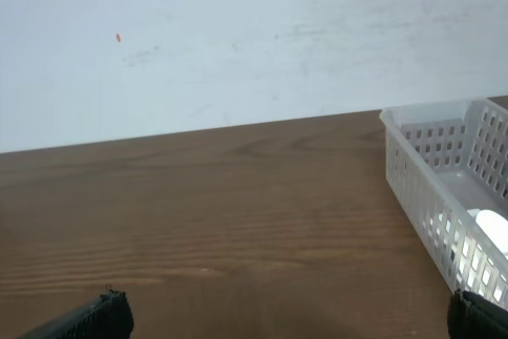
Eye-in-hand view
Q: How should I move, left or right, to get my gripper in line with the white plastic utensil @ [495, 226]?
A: right
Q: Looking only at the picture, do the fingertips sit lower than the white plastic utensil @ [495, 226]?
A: yes
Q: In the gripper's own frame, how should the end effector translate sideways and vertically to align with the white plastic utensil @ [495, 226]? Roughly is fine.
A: right: 20 cm, down: 10 cm
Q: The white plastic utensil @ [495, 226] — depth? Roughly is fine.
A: roughly 32 cm
